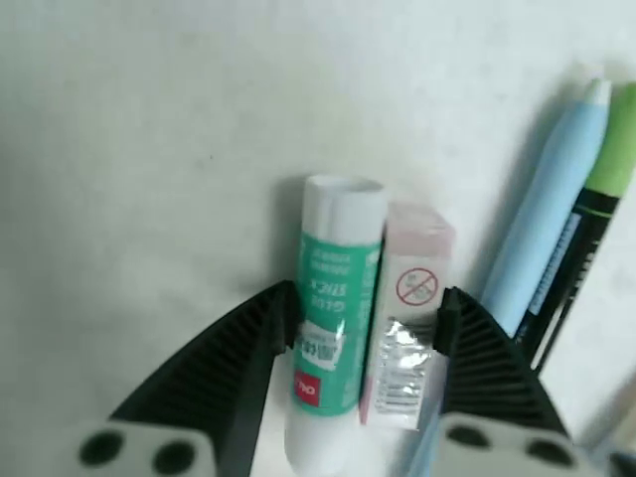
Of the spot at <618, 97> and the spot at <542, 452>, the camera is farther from the spot at <618, 97>.
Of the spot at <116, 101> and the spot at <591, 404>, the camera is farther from the spot at <591, 404>.
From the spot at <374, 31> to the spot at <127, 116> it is 69 mm.
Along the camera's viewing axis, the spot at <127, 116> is 121 mm out.
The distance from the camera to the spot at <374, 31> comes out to 115 mm.
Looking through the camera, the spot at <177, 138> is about 124 mm away.
